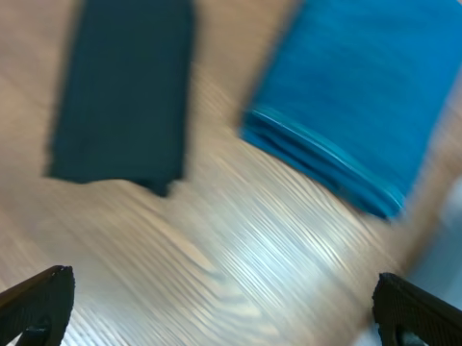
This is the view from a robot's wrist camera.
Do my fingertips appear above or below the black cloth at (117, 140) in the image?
below
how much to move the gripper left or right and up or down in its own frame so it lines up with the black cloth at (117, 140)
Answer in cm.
left by 10.9, down by 4.0
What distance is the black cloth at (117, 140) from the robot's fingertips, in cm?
26.3
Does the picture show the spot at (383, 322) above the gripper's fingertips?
no
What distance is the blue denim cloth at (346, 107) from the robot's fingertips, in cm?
30.4
